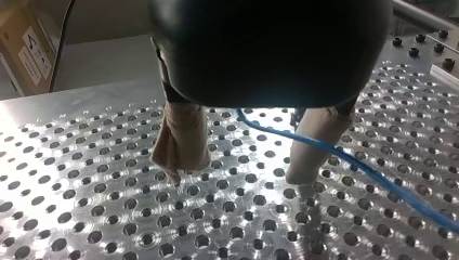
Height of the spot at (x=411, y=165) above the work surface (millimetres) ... 0
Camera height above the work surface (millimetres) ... 160
